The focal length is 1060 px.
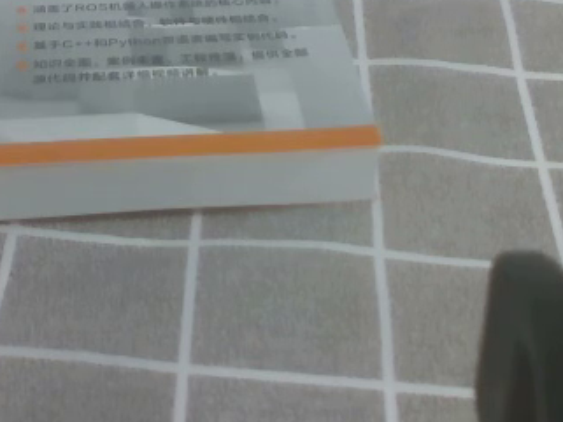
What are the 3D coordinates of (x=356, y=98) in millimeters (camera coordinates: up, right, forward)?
(30, 20, 288)

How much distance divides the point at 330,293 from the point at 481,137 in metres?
0.07

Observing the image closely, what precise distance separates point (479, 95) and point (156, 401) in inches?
5.57

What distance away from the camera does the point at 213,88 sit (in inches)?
11.26

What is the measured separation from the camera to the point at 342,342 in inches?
10.15

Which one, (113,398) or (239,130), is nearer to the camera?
(113,398)

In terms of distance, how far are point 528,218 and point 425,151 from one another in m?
0.03

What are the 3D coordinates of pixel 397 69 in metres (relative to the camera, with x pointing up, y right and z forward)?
(0.044, 0.035, 0.328)

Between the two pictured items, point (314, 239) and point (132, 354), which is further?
point (314, 239)

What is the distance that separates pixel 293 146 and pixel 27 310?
3.13 inches

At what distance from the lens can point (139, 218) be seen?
278 millimetres

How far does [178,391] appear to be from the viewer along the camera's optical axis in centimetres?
24.4

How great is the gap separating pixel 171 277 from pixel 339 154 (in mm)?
54

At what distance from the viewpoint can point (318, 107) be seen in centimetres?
28.4

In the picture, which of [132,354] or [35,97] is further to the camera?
[35,97]

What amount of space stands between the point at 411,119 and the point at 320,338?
0.276ft

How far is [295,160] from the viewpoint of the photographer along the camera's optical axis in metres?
0.28

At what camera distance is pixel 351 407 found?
24.7 centimetres

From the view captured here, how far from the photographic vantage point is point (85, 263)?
26.6 cm

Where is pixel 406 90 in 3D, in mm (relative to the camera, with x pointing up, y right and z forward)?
(36, 37, 322)

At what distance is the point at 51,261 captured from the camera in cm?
26.6
